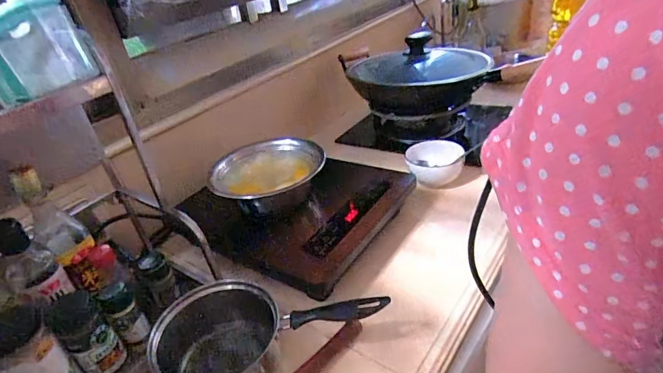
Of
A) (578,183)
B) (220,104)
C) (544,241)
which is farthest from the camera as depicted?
(220,104)

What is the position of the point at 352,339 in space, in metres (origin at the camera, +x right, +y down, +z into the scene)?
(0.028, 0.205, 0.525)

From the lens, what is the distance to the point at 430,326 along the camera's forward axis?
21.37 inches

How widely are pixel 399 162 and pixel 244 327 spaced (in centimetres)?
60.8

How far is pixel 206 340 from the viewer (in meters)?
0.55

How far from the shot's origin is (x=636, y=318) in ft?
0.62

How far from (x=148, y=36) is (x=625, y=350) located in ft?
2.71

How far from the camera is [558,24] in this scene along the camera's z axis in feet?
3.69

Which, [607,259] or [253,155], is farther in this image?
[253,155]

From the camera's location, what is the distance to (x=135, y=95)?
738 millimetres

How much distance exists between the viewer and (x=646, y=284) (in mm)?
180

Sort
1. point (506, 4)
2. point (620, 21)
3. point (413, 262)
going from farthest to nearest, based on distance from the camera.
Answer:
1. point (506, 4)
2. point (413, 262)
3. point (620, 21)

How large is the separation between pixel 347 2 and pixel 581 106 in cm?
131.4

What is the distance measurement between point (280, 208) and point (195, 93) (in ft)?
1.12

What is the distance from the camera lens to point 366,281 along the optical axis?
2.128ft

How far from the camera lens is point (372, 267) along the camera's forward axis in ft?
2.17

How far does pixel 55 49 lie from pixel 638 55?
1.710 feet

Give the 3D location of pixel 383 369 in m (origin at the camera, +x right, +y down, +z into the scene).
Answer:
(0.064, 0.229, 0.488)

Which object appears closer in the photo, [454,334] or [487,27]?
[454,334]

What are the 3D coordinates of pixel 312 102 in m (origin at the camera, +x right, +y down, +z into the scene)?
(-0.052, -0.222, 1.071)

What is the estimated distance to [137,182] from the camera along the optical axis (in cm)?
72.8

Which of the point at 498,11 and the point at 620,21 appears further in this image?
the point at 498,11

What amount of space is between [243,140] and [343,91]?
0.33m
